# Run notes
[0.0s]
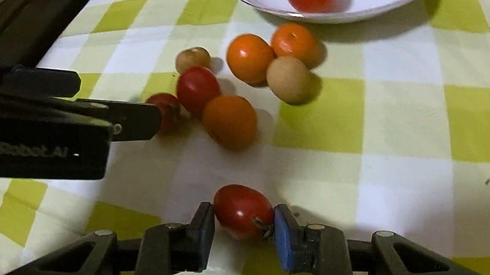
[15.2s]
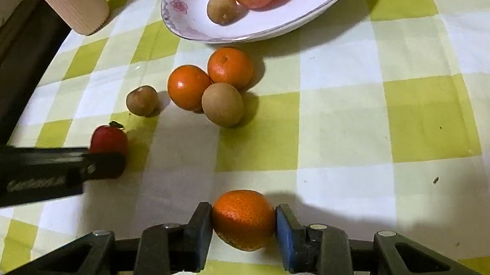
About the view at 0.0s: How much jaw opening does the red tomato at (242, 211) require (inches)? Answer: 1.1 inches
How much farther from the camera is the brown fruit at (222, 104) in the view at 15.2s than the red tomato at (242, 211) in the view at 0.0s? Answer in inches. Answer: 2.6 inches
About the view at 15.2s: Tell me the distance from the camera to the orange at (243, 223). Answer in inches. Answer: 5.1 inches
